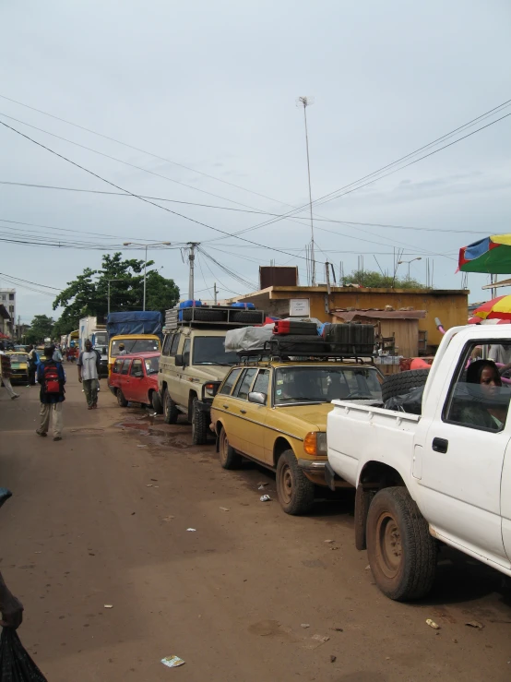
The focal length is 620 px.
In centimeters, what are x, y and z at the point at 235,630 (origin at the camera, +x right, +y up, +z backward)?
(-13, -191, -409)

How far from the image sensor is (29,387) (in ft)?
92.1

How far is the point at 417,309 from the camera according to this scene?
2417 cm

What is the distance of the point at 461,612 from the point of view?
4336 millimetres

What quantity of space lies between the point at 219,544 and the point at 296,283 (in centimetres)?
2317

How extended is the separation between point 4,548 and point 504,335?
4733 millimetres

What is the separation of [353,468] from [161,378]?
1004cm

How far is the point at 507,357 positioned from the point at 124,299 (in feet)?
190

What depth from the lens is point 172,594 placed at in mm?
4668

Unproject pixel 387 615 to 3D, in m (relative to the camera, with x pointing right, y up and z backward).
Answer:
(0.92, -1.90, -4.30)

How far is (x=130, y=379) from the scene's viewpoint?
1753 centimetres

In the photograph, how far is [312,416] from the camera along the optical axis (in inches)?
268

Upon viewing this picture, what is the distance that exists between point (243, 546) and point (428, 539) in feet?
6.81

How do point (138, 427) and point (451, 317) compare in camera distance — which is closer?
point (138, 427)

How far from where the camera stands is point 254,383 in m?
8.25

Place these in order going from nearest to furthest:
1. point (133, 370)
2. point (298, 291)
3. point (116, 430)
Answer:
point (116, 430) < point (133, 370) < point (298, 291)

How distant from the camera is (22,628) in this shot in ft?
13.5

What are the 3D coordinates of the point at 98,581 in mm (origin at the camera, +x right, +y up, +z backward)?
(-1251, -1915, -4934)

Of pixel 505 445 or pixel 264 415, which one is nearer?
pixel 505 445

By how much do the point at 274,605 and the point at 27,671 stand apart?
7.02 feet

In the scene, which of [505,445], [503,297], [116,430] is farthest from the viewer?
[116,430]

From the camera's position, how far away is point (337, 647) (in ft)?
12.6

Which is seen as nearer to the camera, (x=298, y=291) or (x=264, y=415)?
(x=264, y=415)
